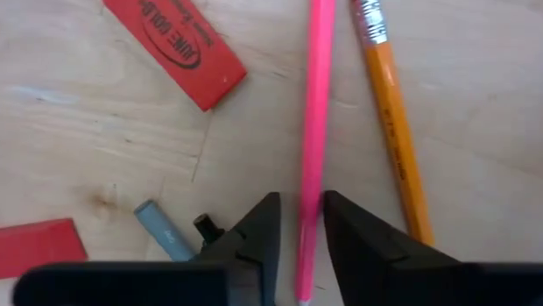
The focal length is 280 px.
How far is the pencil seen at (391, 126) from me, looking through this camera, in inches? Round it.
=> 4 in
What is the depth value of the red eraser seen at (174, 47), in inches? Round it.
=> 3 in
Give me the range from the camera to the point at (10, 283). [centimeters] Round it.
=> 11 cm
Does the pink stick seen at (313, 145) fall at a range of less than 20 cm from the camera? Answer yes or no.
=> Yes
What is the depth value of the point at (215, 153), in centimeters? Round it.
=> 10 cm
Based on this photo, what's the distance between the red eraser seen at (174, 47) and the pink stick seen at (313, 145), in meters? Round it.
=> 0.05 m
